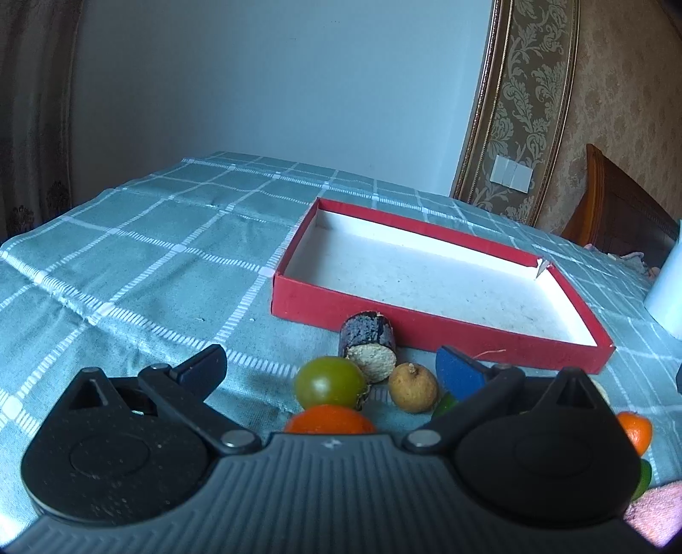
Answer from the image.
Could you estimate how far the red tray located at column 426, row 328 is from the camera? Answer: 20.1 centimeters from the camera.
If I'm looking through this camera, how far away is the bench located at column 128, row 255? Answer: That's 24.5 centimeters.
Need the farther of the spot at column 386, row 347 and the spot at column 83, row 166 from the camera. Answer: The spot at column 83, row 166, it's more distant.
